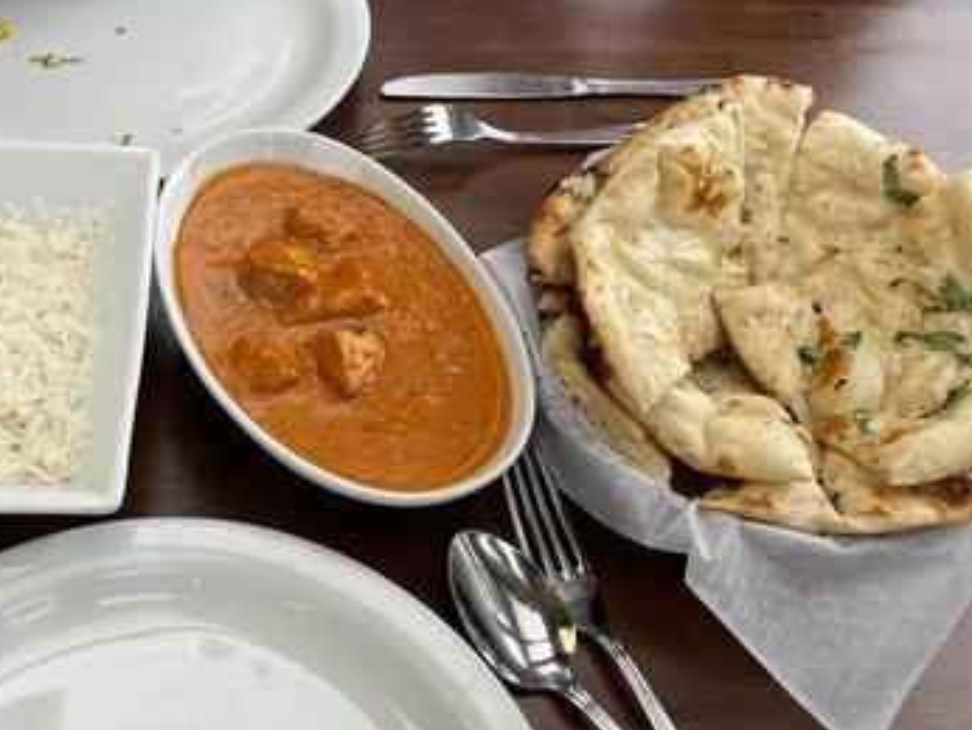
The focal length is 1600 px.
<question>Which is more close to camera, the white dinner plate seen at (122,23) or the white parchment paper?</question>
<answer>The white parchment paper, by the look of it.</answer>
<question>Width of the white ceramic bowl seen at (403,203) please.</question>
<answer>Best guess: 0.13 metres.</answer>
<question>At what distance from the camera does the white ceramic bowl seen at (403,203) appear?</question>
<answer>Approximately 0.71 metres.</answer>
